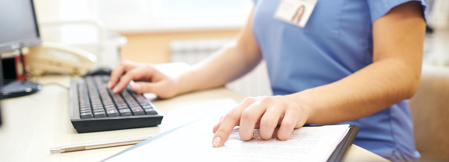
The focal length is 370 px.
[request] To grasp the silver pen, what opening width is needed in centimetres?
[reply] 0.8 cm
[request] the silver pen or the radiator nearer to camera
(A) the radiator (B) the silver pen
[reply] B
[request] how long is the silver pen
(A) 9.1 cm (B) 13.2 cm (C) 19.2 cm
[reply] B
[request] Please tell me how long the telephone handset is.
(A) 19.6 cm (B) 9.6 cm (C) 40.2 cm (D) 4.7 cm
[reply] A
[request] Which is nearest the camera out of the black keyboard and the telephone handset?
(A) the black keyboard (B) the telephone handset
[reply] A
